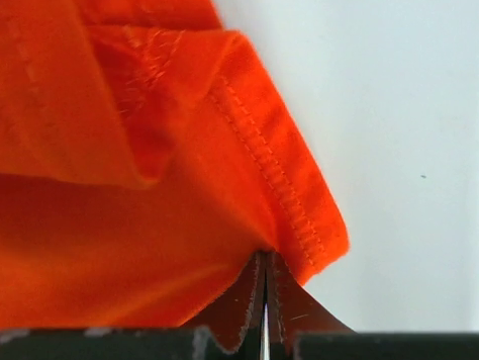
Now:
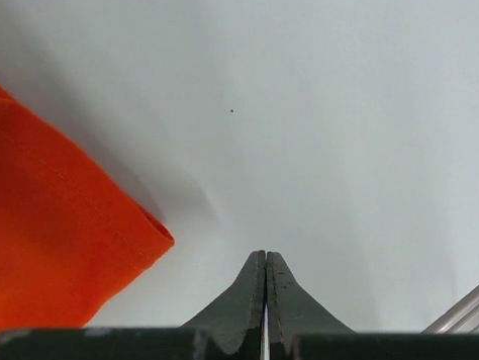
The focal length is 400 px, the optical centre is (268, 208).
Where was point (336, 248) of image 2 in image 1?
[452, 304]
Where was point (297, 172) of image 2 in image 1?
[447, 236]
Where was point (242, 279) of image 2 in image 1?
on the gripper
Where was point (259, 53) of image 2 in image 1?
[456, 133]
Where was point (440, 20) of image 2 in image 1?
out of view
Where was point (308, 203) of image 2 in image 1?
[445, 263]
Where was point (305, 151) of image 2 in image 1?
[460, 218]
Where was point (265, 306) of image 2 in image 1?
on the gripper
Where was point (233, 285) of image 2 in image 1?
on the gripper
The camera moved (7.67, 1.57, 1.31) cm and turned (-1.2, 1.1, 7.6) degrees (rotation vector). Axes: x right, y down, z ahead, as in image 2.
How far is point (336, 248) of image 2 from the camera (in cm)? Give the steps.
In image 1: (452, 304)
Lens distortion: small
Without the rotation = (452, 304) rotated by (1.2, -1.1, -7.6) degrees = (452, 270)
Disparity in x = 452 - 336 = 116 px
Pixels from centre = 452 - 268 = 184 px
Depth = (focal length * move right - pixels from centre * move ahead) / disparity = (400 * 7.67 - 184 * 1.31) / 116 = (3068 - 241.04) / 116 = 2826.96 / 116 = 24.4 cm
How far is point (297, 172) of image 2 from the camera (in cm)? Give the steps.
In image 1: (447, 236)
Lens distortion: small
Without the rotation = (447, 236) rotated by (1.2, -1.1, -7.6) degrees = (439, 204)
Disparity in x = 439 - 297 = 142 px
Pixels from centre = 439 - 268 = 171 px
Depth = (focal length * move right - pixels from centre * move ahead) / disparity = (400 * 7.67 - 171 * 1.31) / 142 = (3068 - 224.01) / 142 = 2843.99 / 142 = 20.0 cm
